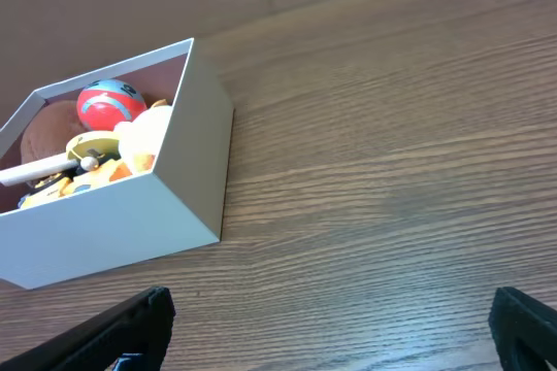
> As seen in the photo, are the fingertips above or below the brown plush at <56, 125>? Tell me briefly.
The fingertips appear below the brown plush at <56, 125> in the photo.
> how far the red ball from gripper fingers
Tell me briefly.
About 0.318 m from the red ball.
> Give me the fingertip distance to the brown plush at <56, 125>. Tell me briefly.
Around 0.353 m, I'd say.
